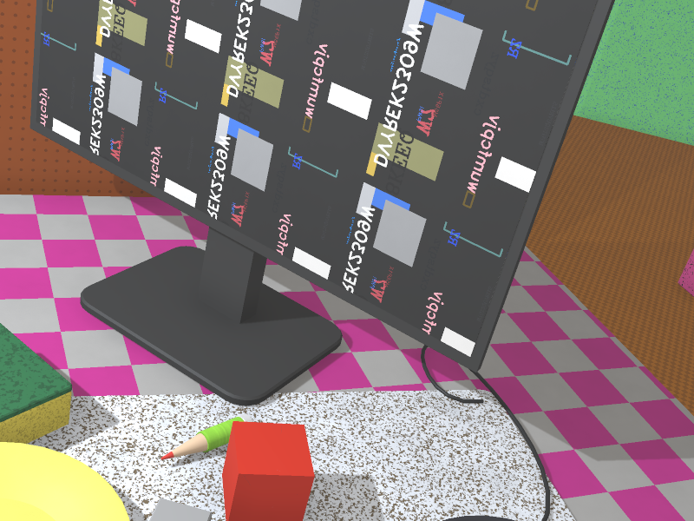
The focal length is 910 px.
Q1. What is the Euclidean distance between the marker at pixel (207, 438) and the block at pixel (267, 472)?
[A] 52 millimetres [B] 29 millimetres [C] 16 millimetres [D] 93 millimetres
A1. D

Q2. Checking: how far is the marker at pixel (207, 438) from my camera right now?
[A] 433 millimetres [B] 259 millimetres [C] 726 millimetres [D] 154 millimetres
A2. C

Q3. I'm trying to figure out if the block at pixel (267, 472) or the spot at (76, 220) is closer to the camera. Which?
[A] the block at pixel (267, 472) [B] the spot at (76, 220)
A3. A

Q4. I need to know which is nearer the camera, the spot at (275, 271) or the monitor at pixel (316, 162).
[A] the monitor at pixel (316, 162) [B] the spot at (275, 271)
A4. A

Q5. How far from the camera would you say the spot at (236, 261) is?
[A] 1359 millimetres [B] 858 millimetres
A5. B

Q6. What's the distance from my viewpoint to the spot at (295, 442)?
[A] 347 millimetres [B] 685 millimetres
A6. B

Q7. Roughly how far is the monitor at pixel (316, 162) from the spot at (322, 430) in the actual scene?
[A] 358 millimetres [B] 232 millimetres [C] 150 millimetres [D] 552 millimetres
A7. B

Q8. What is the true 3D distance from the spot at (36, 181) to the spot at (295, 442)?
[A] 770 millimetres [B] 515 millimetres [C] 344 millimetres [D] 230 millimetres
A8. B

